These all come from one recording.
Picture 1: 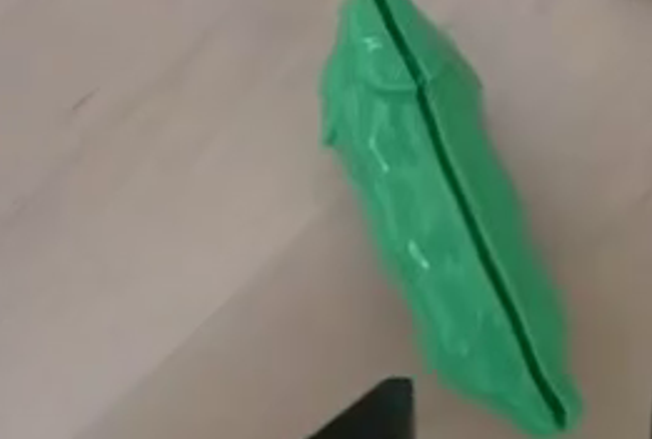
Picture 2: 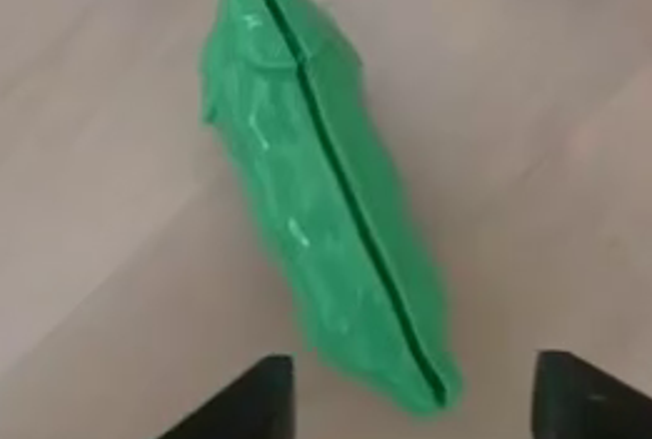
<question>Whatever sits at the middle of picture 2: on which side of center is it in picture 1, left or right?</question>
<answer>right</answer>
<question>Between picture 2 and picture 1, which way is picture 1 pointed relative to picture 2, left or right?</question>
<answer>left</answer>
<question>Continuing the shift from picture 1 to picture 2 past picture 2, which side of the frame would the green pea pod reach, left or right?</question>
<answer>left</answer>
